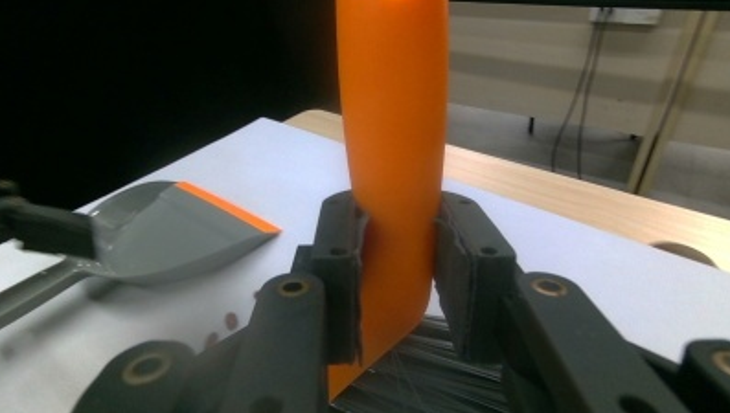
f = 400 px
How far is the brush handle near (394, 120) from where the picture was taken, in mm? 85 mm
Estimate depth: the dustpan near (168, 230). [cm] 40.9 cm
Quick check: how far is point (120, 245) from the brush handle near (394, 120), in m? 0.402 m
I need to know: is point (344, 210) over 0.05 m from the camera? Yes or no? yes
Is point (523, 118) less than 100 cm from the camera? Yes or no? no
